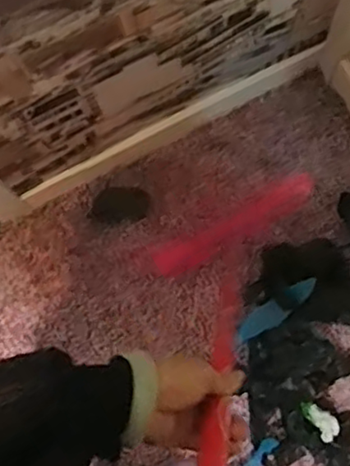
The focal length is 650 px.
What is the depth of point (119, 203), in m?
1.28
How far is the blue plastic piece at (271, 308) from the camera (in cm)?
121.5
